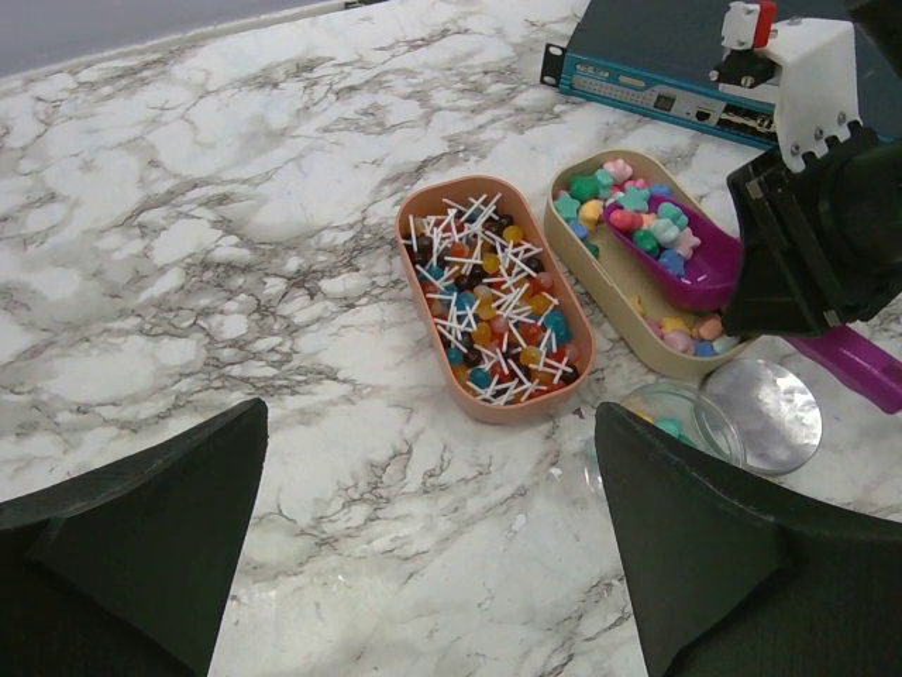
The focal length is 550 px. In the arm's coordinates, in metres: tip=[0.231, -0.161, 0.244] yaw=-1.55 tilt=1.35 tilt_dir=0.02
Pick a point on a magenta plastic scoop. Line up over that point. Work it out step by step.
Magenta plastic scoop: at (863, 366)
Where the gripper would land: (445, 541)
Error right in the image ≈ 0.234 m
Error up in the image ≈ 0.078 m
Image right, in the arm's axes = (cos(yaw), sin(yaw)) = (cos(-1.55), sin(-1.55)) = (0.021, -1.000)
Image up, in the arm's axes = (-sin(yaw), cos(yaw)) = (1.000, 0.021)
Move = error right × image right + error up × image up = 0.234 × (0.021, -1.000) + 0.078 × (1.000, 0.021) = (0.083, -0.232) m
Target = tip + move = (0.231, -0.161) + (0.083, -0.232) = (0.314, -0.393) m
Distance to move = √(0.083² + (-0.232)²) = 0.246 m
Lined up before the move (within 0.02 m)? 0.246 ≥ 0.02, so no
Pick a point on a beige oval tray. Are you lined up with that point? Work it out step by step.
Beige oval tray: at (596, 275)
Where the gripper would land: (445, 541)
Error right in the image ≈ 0.109 m
Error up in the image ≈ 0.178 m
Image right, in the arm's axes = (cos(yaw), sin(yaw)) = (cos(-1.55), sin(-1.55)) = (0.021, -1.000)
Image up, in the arm's axes = (-sin(yaw), cos(yaw)) = (1.000, 0.021)
Move = error right × image right + error up × image up = 0.109 × (0.021, -1.000) + 0.178 × (1.000, 0.021) = (0.180, -0.105) m
Target = tip + move = (0.231, -0.161) + (0.180, -0.105) = (0.411, -0.266) m
Distance to move = √(0.180² + (-0.105)²) = 0.208 m
Lined up (within 0.02 m)? 0.208 ≥ 0.02, so no
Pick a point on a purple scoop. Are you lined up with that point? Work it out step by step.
Purple scoop: at (706, 285)
Where the gripper would land: (445, 541)
Error right in the image ≈ 0.183 m
Error up in the image ≈ 0.164 m
Image right, in the arm's axes = (cos(yaw), sin(yaw)) = (cos(-1.55), sin(-1.55)) = (0.021, -1.000)
Image up, in the arm's axes = (-sin(yaw), cos(yaw)) = (1.000, 0.021)
Move = error right × image right + error up × image up = 0.183 × (0.021, -1.000) + 0.164 × (1.000, 0.021) = (0.168, -0.180) m
Target = tip + move = (0.231, -0.161) + (0.168, -0.180) = (0.399, -0.341) m
Distance to move = √(0.168² + (-0.180)²) = 0.246 m
Lined up (within 0.02 m)? 0.246 ≥ 0.02, so no
